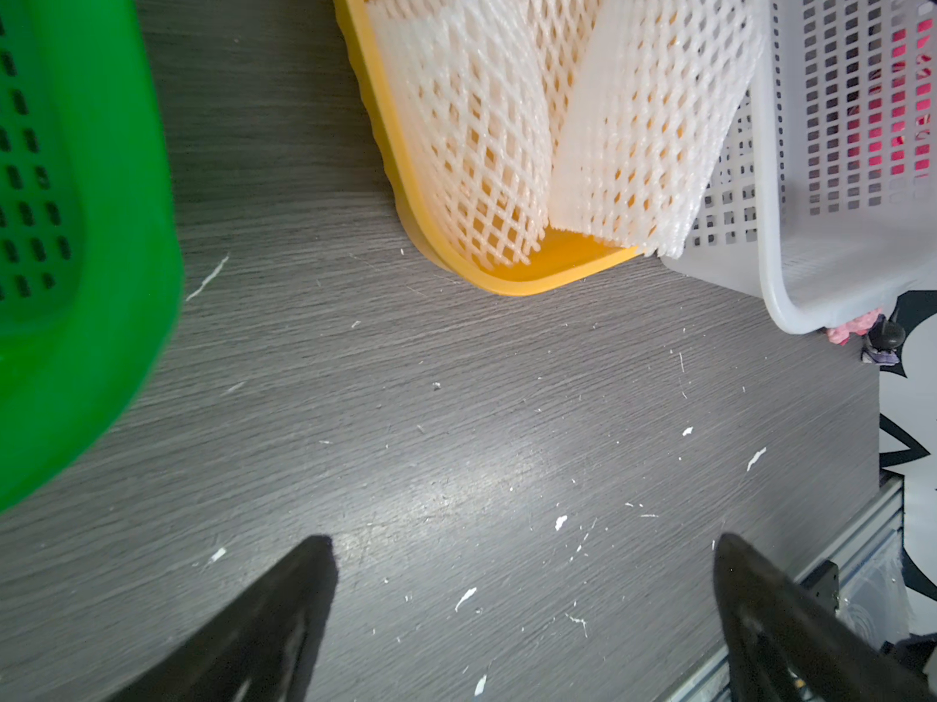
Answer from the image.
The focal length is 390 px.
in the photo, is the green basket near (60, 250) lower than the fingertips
no
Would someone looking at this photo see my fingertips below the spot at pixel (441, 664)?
no
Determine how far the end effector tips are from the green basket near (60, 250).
8 inches
